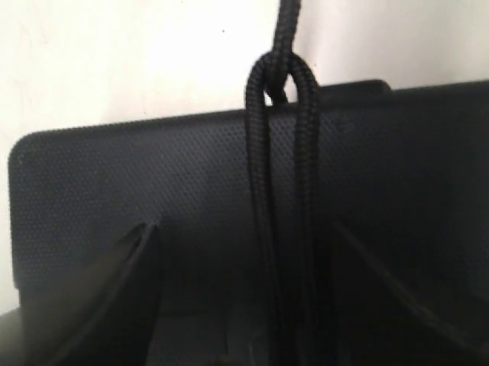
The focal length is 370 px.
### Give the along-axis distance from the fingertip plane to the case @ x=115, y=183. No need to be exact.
2 cm

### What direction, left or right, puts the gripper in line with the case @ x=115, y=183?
Left

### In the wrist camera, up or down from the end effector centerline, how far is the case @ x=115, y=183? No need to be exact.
Up: 2 cm

